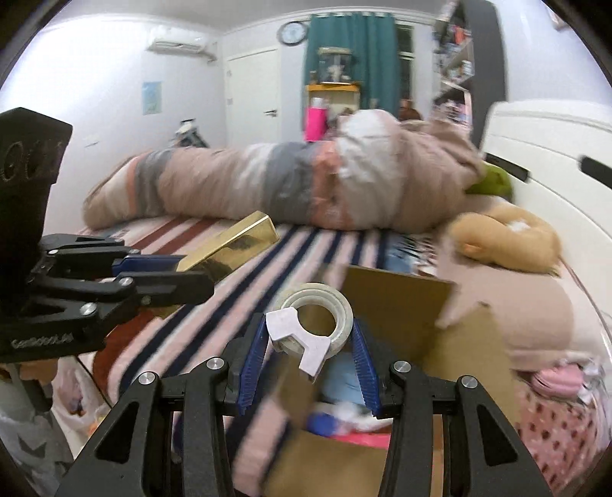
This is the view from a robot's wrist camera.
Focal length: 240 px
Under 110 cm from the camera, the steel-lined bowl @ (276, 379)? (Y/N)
not in this picture

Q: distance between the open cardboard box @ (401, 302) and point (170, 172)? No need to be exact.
82 cm

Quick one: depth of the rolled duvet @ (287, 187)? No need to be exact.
66 cm

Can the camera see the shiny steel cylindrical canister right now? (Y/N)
N

